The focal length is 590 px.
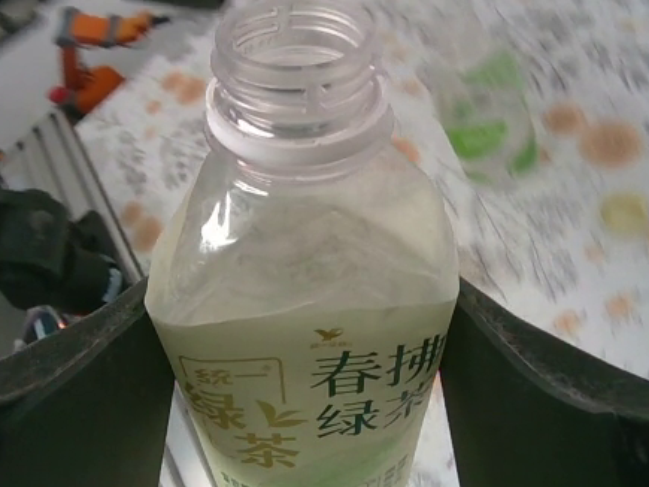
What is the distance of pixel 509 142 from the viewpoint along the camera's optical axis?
1.300ft

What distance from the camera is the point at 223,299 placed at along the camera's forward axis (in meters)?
0.10

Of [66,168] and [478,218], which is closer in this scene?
[478,218]

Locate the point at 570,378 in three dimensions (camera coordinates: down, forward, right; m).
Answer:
(0.018, 0.082, 0.034)

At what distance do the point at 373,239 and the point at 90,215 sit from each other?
1.991ft

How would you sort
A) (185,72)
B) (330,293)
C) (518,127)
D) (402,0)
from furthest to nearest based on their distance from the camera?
(185,72) > (402,0) > (518,127) > (330,293)

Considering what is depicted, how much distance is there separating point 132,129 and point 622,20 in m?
0.52

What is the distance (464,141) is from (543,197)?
0.09 metres

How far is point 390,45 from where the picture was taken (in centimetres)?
57.2

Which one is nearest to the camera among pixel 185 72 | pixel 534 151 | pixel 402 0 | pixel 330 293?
pixel 330 293

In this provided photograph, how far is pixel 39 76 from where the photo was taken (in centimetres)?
73.6

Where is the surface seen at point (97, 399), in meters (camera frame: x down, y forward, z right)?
(0.023, 0.089, -0.034)

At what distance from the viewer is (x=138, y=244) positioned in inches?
23.87

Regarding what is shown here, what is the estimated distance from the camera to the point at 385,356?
0.363ft

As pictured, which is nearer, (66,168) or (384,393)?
(384,393)

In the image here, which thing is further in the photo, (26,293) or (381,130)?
(26,293)

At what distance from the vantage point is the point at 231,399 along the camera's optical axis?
11.6cm

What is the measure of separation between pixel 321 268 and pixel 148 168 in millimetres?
588

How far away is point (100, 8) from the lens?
0.72m

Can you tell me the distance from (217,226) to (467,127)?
1.024 ft

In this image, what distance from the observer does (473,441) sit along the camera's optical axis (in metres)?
0.11

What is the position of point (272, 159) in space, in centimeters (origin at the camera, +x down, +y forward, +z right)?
(-1.4, 9.5, -0.9)
